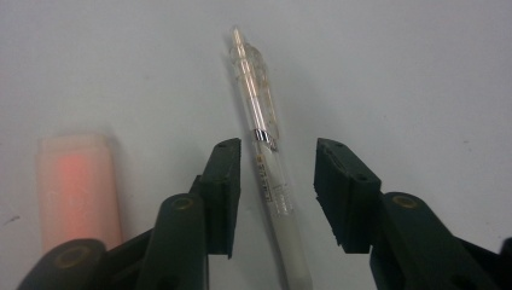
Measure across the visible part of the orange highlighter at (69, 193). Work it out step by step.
Actual size: about 3.0 cm
Edge pixels: (39, 196), (115, 189)
Size in the image = sqrt((115 - 39)^2 + (196 - 189)^2) = 76 px
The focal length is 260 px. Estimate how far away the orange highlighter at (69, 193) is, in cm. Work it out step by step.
Depth = focal length * actual size / size in the image = 260 * 3.0 / 76 = 10.3 cm
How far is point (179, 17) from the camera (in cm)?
13.5
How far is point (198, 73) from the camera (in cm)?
13.4
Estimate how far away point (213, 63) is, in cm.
13.6
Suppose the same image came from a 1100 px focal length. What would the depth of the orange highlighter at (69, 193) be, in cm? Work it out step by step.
Depth = focal length * actual size / size in the image = 1100 * 3.0 / 76 = 43.4 cm
